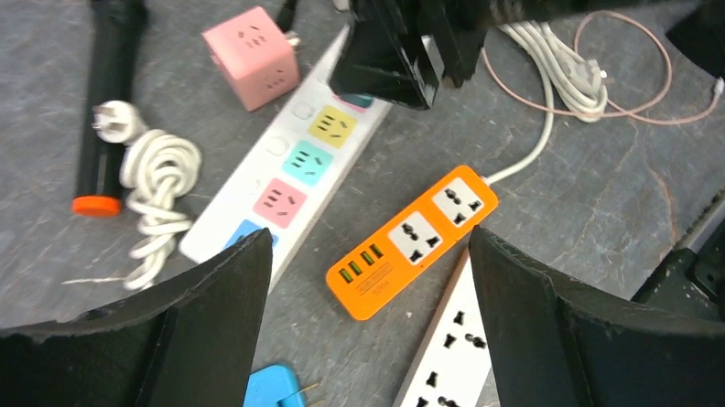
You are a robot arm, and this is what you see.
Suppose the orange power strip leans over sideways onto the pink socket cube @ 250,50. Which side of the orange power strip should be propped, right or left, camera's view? left
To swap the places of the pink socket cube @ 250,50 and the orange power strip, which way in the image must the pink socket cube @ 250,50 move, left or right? right
